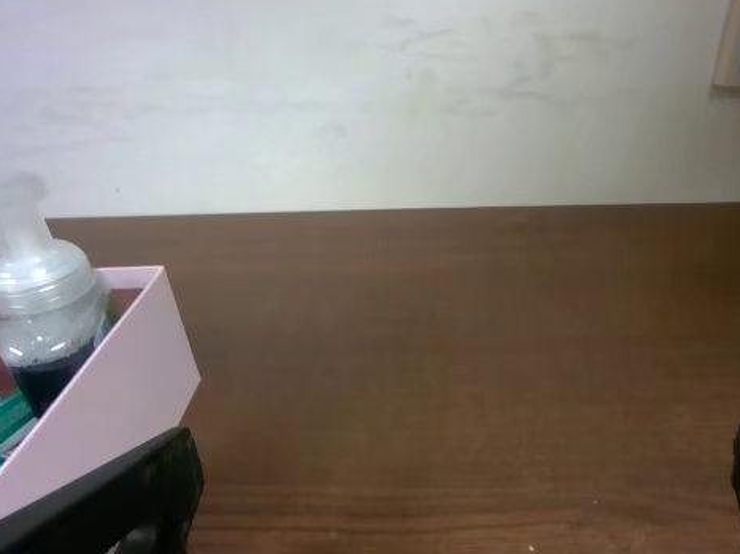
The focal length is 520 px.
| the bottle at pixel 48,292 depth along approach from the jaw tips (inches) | 5.9 |
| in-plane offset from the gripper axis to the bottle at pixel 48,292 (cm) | left 19.7, down 4.4 |
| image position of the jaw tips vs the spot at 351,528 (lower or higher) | higher |
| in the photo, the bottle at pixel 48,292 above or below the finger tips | above |
